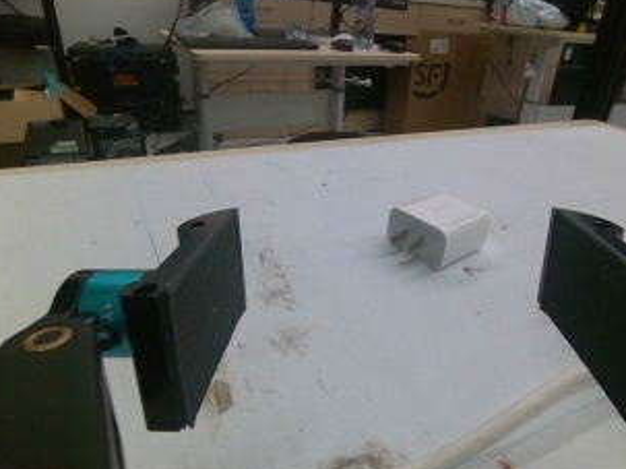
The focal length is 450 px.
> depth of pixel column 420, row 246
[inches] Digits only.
10.8
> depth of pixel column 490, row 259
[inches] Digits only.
11.2
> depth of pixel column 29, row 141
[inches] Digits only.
56.4
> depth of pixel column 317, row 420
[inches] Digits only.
6.8
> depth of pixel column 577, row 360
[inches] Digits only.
8.0
